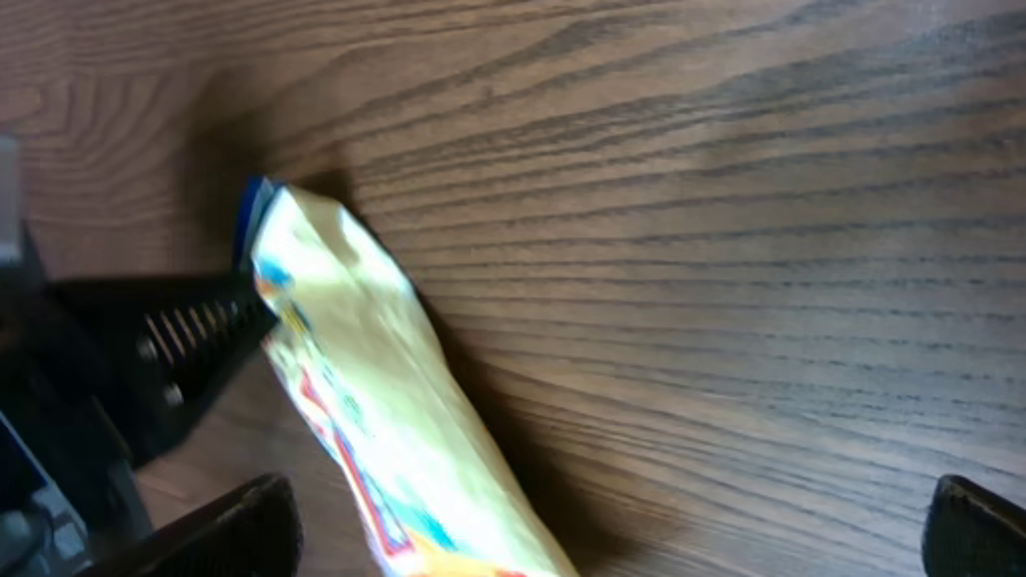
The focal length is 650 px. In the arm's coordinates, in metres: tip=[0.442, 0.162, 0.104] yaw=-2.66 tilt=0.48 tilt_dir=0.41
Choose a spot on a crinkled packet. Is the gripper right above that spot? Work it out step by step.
Crinkled packet: at (480, 574)
Where the gripper would land: (788, 264)
Error right in the picture ≈ -0.094 m
Error up in the picture ≈ -0.132 m
Picture right, in the arm's axes = (cos(yaw), sin(yaw)) = (cos(-2.66), sin(-2.66)) = (-0.886, -0.463)
Picture up, in the arm's axes = (-sin(yaw), cos(yaw)) = (0.463, -0.886)
Move = error right × picture right + error up × picture up = -0.094 × (-0.886, -0.463) + (-0.132) × (0.463, -0.886) = (0.022, 0.160) m
Goal = tip + move = (0.442, 0.162) + (0.022, 0.160) = (0.464, 0.322) m
Distance to move = √(0.022² + 0.160²) = 0.162 m
Lined up (within 0.02 m)? 0.162 ≥ 0.02, so no
